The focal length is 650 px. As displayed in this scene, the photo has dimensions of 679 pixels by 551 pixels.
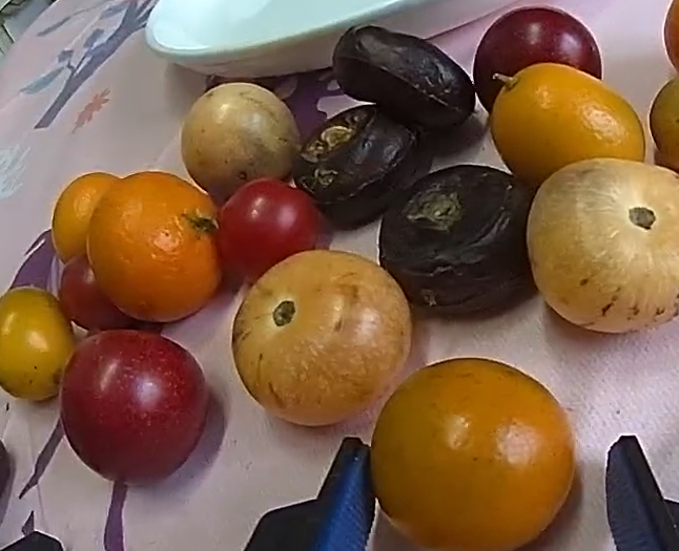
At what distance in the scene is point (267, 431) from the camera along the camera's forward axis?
6.46 inches

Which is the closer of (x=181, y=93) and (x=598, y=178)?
(x=598, y=178)

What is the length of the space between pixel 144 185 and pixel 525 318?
11.8 cm

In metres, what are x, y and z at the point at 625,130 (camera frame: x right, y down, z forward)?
(0.068, -0.036, 0.143)

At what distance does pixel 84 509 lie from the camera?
17.6cm

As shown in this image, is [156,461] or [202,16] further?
[202,16]

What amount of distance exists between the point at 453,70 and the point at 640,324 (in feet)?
0.319

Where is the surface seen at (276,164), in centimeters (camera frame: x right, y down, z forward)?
(-2.2, -3.7, 21.7)

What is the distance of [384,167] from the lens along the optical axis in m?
0.185

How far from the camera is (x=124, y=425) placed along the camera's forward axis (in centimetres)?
15.0

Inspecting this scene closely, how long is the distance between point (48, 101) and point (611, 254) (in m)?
0.425

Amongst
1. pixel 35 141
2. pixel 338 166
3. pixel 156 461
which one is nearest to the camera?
pixel 156 461

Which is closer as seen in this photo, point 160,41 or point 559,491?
point 559,491

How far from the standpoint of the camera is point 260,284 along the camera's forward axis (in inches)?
6.19

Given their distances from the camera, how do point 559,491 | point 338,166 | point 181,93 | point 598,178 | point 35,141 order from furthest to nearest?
point 35,141
point 181,93
point 338,166
point 598,178
point 559,491

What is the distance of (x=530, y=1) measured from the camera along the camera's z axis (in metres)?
0.239

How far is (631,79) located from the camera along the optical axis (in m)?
0.188

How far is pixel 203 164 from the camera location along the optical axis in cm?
21.7

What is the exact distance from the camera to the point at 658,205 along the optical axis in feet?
0.392

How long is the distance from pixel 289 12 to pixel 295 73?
0.067 metres

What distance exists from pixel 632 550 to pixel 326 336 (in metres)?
0.076

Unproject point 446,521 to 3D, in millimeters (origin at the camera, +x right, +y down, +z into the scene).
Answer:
(17, 42, 105)

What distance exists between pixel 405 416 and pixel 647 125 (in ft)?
0.399
